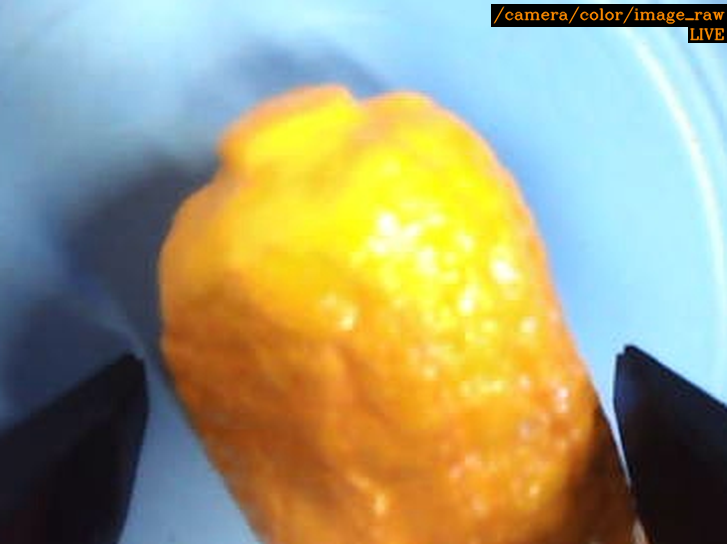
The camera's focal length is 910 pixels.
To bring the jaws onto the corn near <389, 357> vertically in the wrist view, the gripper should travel 1 centimetre up.
